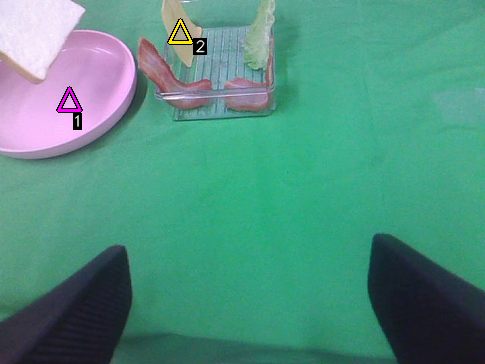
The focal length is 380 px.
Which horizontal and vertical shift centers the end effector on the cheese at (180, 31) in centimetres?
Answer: Shift 7.0 centimetres to the left and 6.1 centimetres up.
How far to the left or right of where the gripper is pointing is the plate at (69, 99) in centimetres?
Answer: Roughly 20.8 centimetres to the left for the plate at (69, 99).
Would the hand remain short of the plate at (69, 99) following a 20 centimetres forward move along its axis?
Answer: yep
